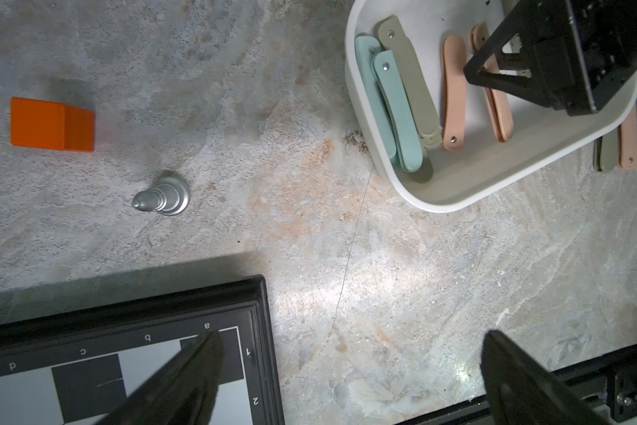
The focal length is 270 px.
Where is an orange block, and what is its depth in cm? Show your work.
Position in the image: (51, 124)
Edges: (50, 149), (54, 102)
Size in pixels = sqrt((54 - 50)^2 + (149 - 102)^2) = 47 px
Physical size ≈ 2.9 cm
Depth = focal length * physical size / size in pixels = 270 * 2.9 / 47 = 16.7 cm
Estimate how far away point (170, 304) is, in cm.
20.4
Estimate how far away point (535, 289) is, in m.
0.303
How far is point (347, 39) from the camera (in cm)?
17.3
